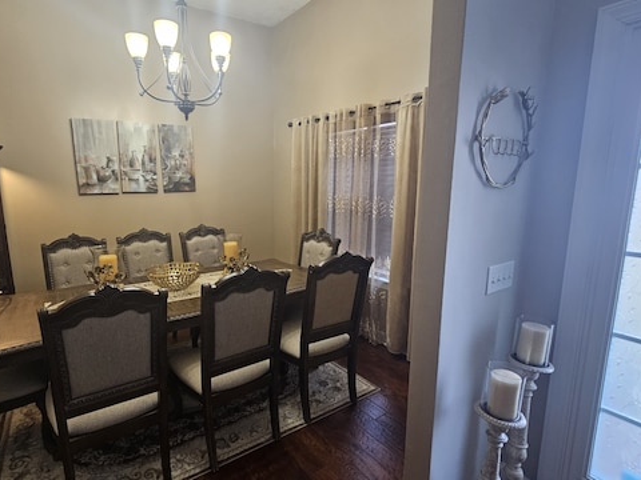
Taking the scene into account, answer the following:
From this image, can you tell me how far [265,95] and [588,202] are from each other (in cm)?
353

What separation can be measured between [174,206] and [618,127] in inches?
137

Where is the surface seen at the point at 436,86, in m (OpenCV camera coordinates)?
(0.40, -0.55, 1.27)

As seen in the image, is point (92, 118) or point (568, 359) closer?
point (568, 359)

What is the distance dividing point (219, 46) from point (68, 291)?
6.27 ft

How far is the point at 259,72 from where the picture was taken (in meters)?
3.99

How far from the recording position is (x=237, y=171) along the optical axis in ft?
13.2

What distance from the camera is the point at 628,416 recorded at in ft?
4.88

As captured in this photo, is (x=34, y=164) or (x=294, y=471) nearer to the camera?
(x=294, y=471)

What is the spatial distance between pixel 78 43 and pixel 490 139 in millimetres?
3511

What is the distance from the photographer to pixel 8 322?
5.36 feet

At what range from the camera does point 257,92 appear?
401 centimetres

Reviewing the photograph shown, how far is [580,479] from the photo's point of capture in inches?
62.9

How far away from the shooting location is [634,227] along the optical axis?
1420 millimetres

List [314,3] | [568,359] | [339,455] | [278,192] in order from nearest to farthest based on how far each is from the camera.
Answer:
[568,359], [339,455], [314,3], [278,192]

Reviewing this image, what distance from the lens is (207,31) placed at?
3.57 m

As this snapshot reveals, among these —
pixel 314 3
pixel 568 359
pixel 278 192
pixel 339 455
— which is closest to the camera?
pixel 568 359

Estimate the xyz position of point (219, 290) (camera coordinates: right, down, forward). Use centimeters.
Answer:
(-49, 24, 158)

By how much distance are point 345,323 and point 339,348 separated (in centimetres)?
18

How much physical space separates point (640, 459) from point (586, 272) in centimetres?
75

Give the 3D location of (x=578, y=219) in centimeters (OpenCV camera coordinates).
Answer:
(101, -8, 147)

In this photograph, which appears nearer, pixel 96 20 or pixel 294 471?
pixel 294 471

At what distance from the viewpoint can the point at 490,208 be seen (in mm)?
1421
